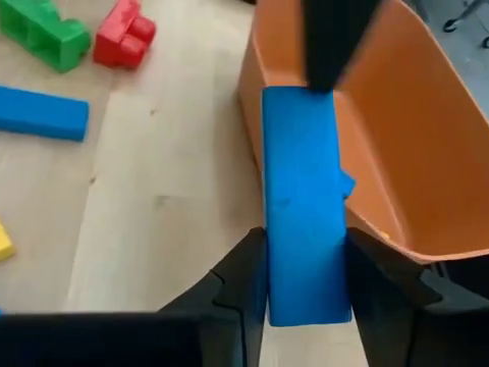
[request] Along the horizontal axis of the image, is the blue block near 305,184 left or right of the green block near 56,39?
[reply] right
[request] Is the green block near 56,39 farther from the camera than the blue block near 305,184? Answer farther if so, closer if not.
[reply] farther
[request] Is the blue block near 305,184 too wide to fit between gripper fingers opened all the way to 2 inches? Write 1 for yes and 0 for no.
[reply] 0
